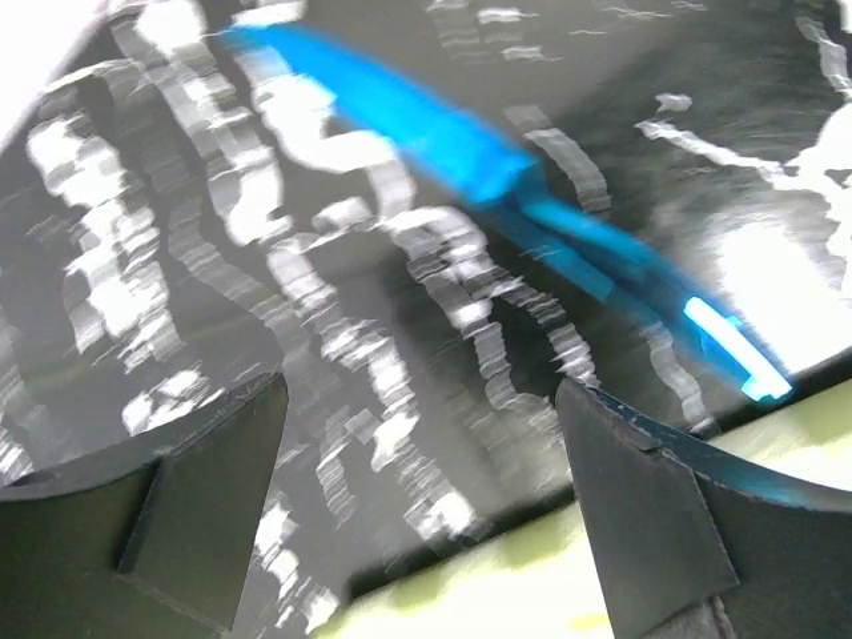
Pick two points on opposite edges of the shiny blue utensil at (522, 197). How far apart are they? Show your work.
True size ~ 20.7 cm
Endpoints: (281, 25), (789, 389)
Apparent size = sqrt((789 - 281)**2 + (389 - 25)**2) = 625 px
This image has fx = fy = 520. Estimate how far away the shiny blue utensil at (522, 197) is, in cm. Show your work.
Depth = focal length * true size / apparent size = 520 * 20.7 / 625 = 17.2 cm
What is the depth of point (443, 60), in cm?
16.8
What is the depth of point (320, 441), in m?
0.216
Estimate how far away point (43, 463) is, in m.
0.277
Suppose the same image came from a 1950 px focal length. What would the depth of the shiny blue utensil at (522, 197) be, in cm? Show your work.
Depth = focal length * true size / apparent size = 1950 * 20.7 / 625 = 64.6 cm
